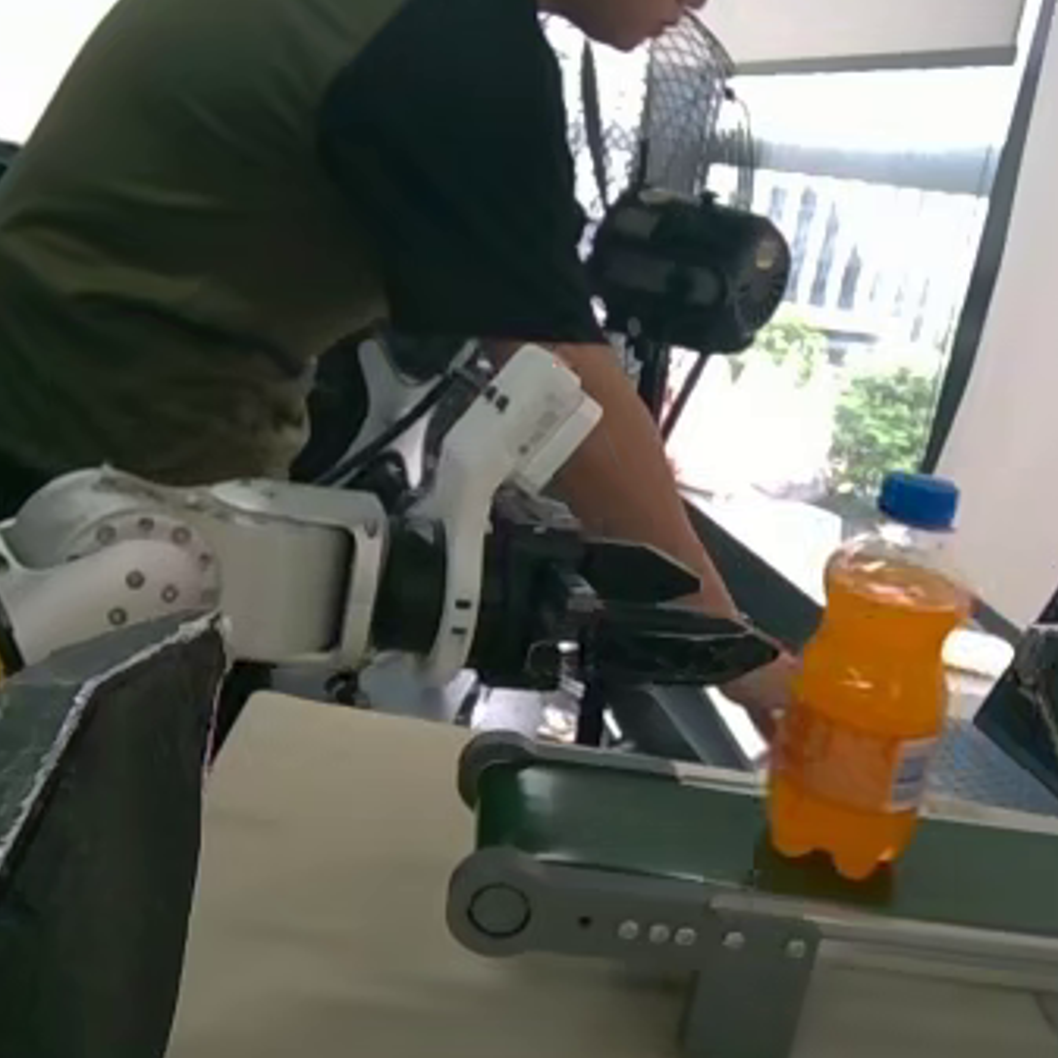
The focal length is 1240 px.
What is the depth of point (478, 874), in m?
0.423
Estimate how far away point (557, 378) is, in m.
0.437
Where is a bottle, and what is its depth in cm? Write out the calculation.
Position in the image: (871, 698)
Edge pixels: (827, 852), (931, 477)
Apparent span = √((931 - 827)² + (852 - 477)²) = 389 px
Actual span ≈ 14.8 cm
Depth = focal length · actual span / apparent span = 1240 · 14.8 / 389 = 47.2 cm
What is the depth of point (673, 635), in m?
0.439
